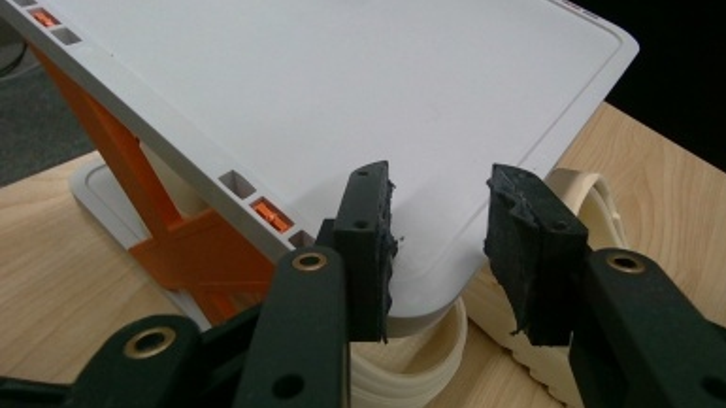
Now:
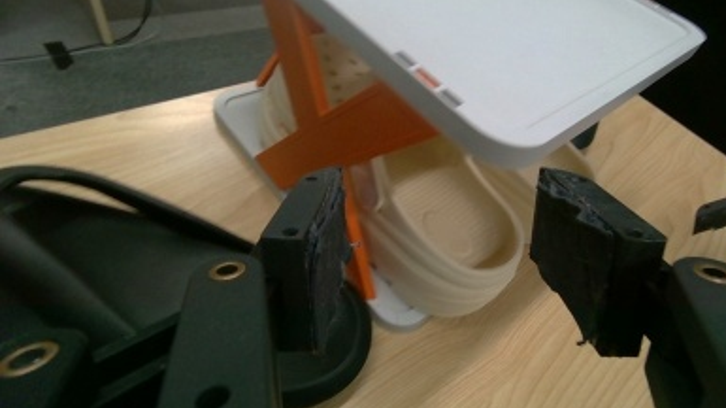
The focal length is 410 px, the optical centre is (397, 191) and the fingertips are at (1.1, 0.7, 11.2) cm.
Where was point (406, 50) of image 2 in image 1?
[238, 167]
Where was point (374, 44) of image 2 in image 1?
[188, 163]
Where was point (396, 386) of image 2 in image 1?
out of view
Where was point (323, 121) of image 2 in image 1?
[175, 237]
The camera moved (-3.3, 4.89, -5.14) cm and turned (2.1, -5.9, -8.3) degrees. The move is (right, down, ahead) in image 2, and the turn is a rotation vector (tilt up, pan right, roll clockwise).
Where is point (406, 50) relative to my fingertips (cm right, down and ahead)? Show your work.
Match in image 1: (238, 167)
Lens distortion: small
Without the rotation = (238, 167) rotated by (-2.1, 5.9, 8.3) degrees = (289, 164)
Parallax in x = 289 - 406 = -117 px
Pixels from centre = 289 - 397 = -108 px
Depth = (focal length * move right - pixels from centre * move ahead) / parallax = (410 * (-3.3) - (-108) * (-5.14)) / (-117) = (-1353 - 555.12) / (-117) = -1908.12 / (-117) = 16.3 cm
Right of the camera = (x - centre x) * depth / focal length = (406 - 397) * 16.3 / 410 = 0.4 cm
Down from the camera = (y - centre y) * depth / focal length = (50 - 191) * 16.3 / 410 = -5.6 cm
Offset = (right, down, depth) - fingertips = (0.4, -5.6, 16.3) - (1.1, 0.7, 11.2) = (-0.7, -6.3, 5.1) cm
If I closed now, would that point be between the fingertips? no
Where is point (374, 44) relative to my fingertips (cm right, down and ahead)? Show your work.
Match in image 1: (188, 163)
Lens distortion: small
Without the rotation = (188, 163) rotated by (-2.1, 5.9, 8.3) degrees = (244, 153)
Parallax in x = 244 - 374 = -130 px
Pixels from centre = 244 - 397 = -153 px
Depth = (focal length * move right - pixels from centre * move ahead) / parallax = (410 * (-3.3) - (-153) * (-5.14)) / (-130) = (-1353 - 786.42) / (-130) = -2139.42 / (-130) = 16.5 cm
Right of the camera = (x - centre x) * depth / focal length = (374 - 397) * 16.5 / 410 = -0.9 cm
Down from the camera = (y - centre y) * depth / focal length = (44 - 191) * 16.5 / 410 = -5.9 cm
Offset = (right, down, depth) - fingertips = (-0.9, -5.9, 16.5) - (1.1, 0.7, 11.2) = (-2.0, -6.6, 5.3) cm
If I closed now, would that point be between the fingertips? no
